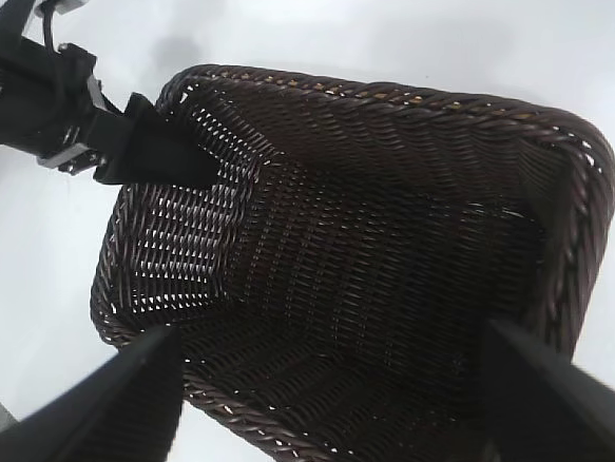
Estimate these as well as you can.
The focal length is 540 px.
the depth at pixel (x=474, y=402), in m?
0.307 m

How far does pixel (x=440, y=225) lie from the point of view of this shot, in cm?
34.9 cm

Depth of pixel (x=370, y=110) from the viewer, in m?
0.282 m

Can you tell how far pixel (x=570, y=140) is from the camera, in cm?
21.7 cm

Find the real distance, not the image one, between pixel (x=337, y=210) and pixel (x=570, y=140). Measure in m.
0.194 m

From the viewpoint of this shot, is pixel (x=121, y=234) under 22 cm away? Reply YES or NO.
NO

